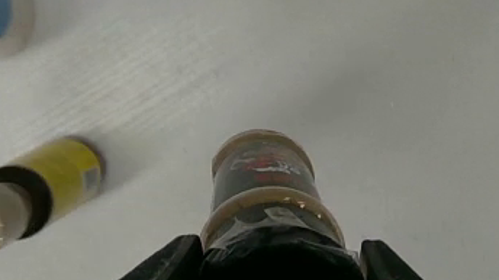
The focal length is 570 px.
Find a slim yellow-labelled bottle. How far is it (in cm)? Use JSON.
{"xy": [55, 177], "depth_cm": 28.4}
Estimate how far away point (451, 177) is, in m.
0.405
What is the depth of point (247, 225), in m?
0.132
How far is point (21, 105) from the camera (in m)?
0.360
